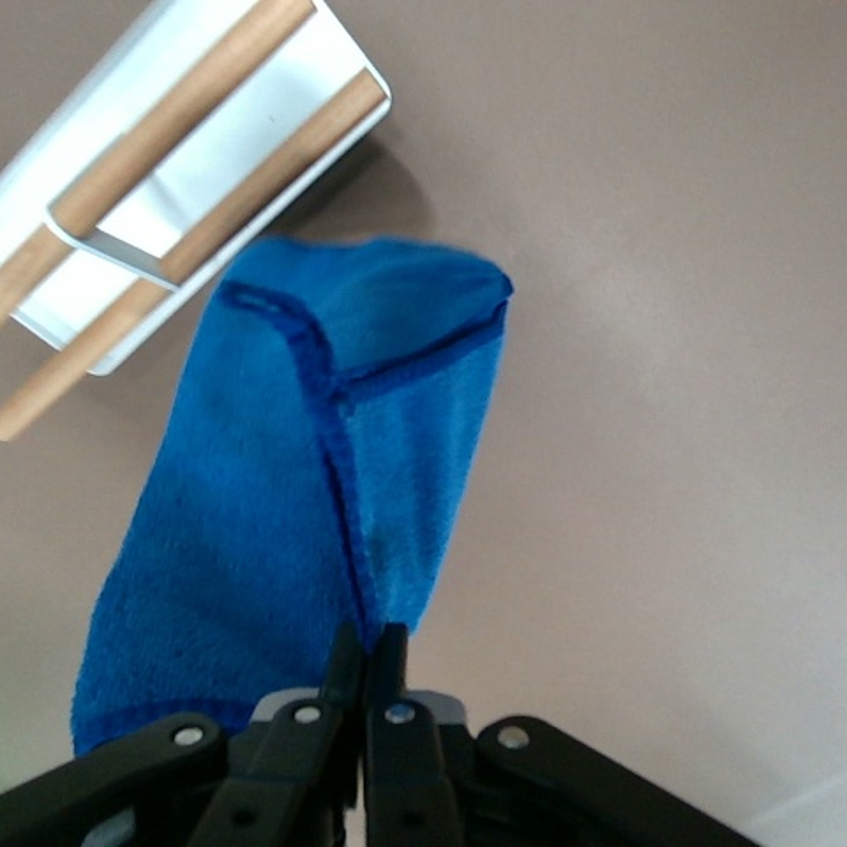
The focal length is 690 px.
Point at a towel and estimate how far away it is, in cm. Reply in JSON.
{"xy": [304, 493], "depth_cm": 16.4}
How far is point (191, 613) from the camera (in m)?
0.149
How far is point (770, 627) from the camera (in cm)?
69.4
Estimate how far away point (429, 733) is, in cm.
11.4
